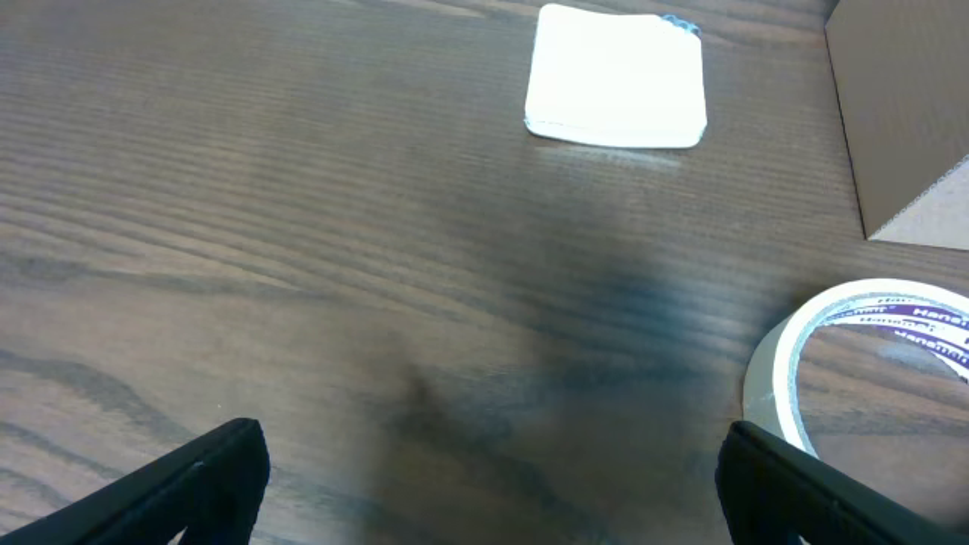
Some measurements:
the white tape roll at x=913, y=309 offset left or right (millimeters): 144 to the right
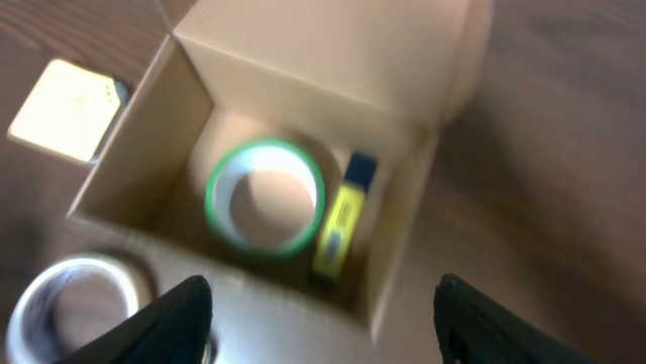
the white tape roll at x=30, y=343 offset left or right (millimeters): 219 to the left
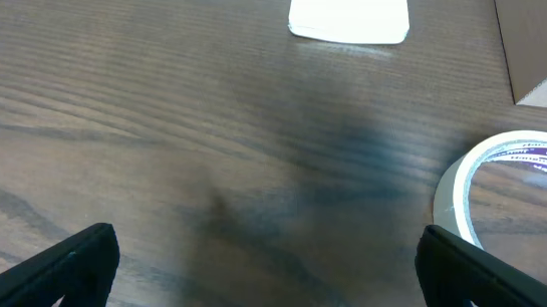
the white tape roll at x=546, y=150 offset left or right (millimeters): 144 to the right
